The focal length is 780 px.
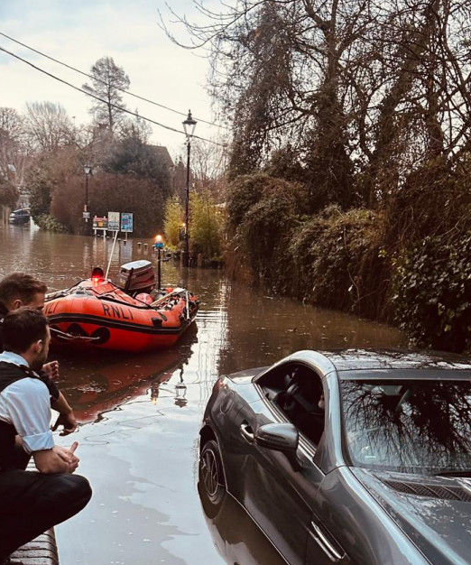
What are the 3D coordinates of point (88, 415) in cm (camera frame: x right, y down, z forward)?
(-170, 154, 892)

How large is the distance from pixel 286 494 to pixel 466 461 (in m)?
1.00

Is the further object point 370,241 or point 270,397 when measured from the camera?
point 370,241

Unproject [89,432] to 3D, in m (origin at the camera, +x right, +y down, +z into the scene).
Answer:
(-1.52, 1.57, 8.06)

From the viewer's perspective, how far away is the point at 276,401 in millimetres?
5266

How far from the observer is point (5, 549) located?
3.80 meters

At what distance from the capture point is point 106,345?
12625 mm

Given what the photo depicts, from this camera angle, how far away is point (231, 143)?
1138 inches

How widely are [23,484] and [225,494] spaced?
7.42 ft

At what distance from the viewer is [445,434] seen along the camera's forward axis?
4212 millimetres

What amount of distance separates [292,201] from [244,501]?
20737 mm

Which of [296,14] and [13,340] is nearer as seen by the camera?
[13,340]

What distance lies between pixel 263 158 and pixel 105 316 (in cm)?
1654

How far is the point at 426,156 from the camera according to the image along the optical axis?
14.1 metres

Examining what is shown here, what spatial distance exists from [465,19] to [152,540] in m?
10.2

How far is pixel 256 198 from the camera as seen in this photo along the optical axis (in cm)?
2689

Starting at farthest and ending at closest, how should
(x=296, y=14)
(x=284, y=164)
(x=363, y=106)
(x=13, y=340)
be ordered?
1. (x=284, y=164)
2. (x=363, y=106)
3. (x=296, y=14)
4. (x=13, y=340)

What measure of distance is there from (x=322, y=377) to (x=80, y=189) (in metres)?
58.4

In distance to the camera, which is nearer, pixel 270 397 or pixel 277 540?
pixel 277 540

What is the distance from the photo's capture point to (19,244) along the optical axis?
45.3 m

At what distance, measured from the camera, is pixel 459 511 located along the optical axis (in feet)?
11.5

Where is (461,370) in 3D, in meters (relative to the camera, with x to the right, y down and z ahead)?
(1.39, 0.54, 4.83)

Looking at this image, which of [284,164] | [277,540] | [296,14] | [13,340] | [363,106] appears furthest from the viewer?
[284,164]
